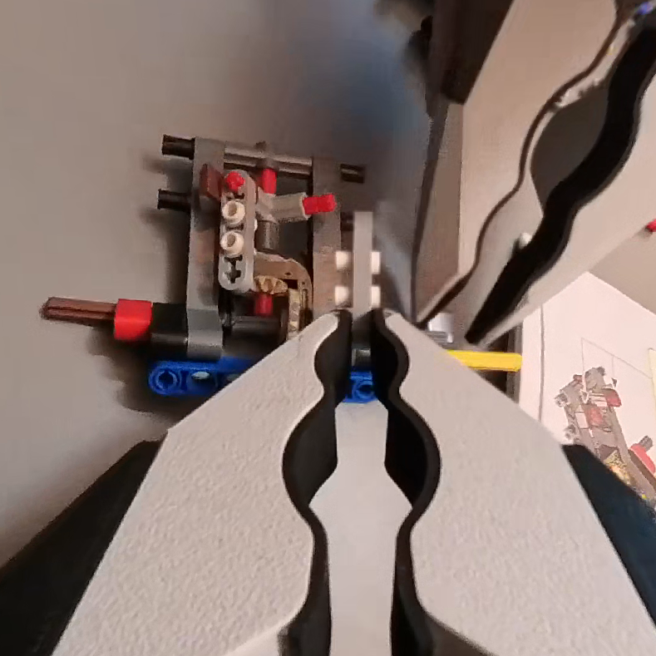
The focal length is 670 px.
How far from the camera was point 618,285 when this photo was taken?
254 mm

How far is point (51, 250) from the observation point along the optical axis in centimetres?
17.2

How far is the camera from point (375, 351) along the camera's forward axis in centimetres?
12.6

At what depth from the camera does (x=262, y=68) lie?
0.725 feet

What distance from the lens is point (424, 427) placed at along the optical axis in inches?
3.77

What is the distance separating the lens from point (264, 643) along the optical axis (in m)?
0.066

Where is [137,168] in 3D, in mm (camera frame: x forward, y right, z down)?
(190, -51, -42)

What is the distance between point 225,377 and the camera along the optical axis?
161mm

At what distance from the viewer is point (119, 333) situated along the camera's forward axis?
0.159m

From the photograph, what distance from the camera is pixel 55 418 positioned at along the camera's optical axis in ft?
0.516
